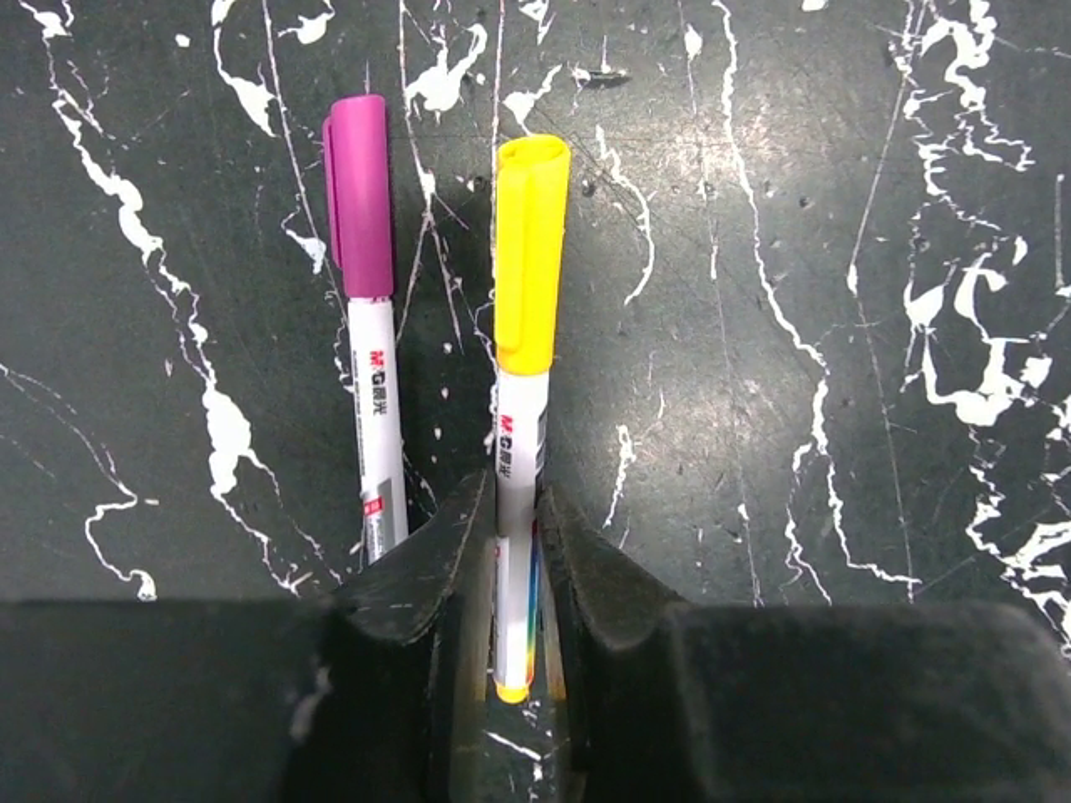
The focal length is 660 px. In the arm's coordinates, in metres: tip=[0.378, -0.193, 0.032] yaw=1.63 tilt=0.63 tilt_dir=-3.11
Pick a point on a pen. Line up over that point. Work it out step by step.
Pen: at (532, 163)
Going straight down, the gripper lands at: (515, 488)
Offset right in the image ≈ 0.003 m
Offset up in the image ≈ 0.066 m
Image right, in the arm's axes = (cos(yaw), sin(yaw)) = (cos(1.63), sin(1.63)) = (-0.059, 0.998)
Image up, in the arm's axes = (-sin(yaw), cos(yaw)) = (-0.998, -0.059)
Move = offset right · image right + offset up · image up = 0.003 · (-0.059, 0.998) + 0.066 · (-0.998, -0.059) = (-0.066, -0.001) m
Goal = tip + move = (0.378, -0.193) + (-0.066, -0.001) = (0.312, -0.194) m
Distance to move = √((-0.066)² + (-0.001)²) = 0.066 m
Lined up already (within 0.02 m)? 0.066 ≥ 0.02, so no
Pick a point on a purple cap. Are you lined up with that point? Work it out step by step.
Purple cap: at (355, 126)
Going straight down, the gripper lands at: (515, 488)
Offset right in the image ≈ -0.033 m
Offset up in the image ≈ 0.078 m
Image right, in the arm's axes = (cos(yaw), sin(yaw)) = (cos(1.63), sin(1.63)) = (-0.059, 0.998)
Image up, in the arm's axes = (-sin(yaw), cos(yaw)) = (-0.998, -0.059)
Move = offset right · image right + offset up · image up = -0.033 · (-0.059, 0.998) + 0.078 · (-0.998, -0.059) = (-0.076, -0.038) m
Goal = tip + move = (0.378, -0.193) + (-0.076, -0.038) = (0.302, -0.231) m
Distance to move = √((-0.076)² + (-0.038)²) = 0.085 m
Lined up (within 0.02 m)? 0.085 ≥ 0.02, so no
